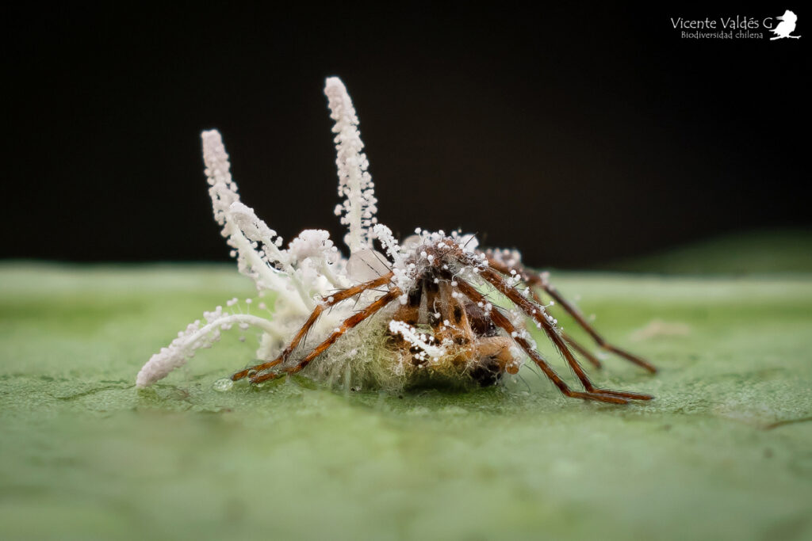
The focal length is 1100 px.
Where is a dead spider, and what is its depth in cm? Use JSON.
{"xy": [384, 292], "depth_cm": 2.9}
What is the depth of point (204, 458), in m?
0.023
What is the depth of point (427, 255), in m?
0.028
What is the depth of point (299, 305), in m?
0.030
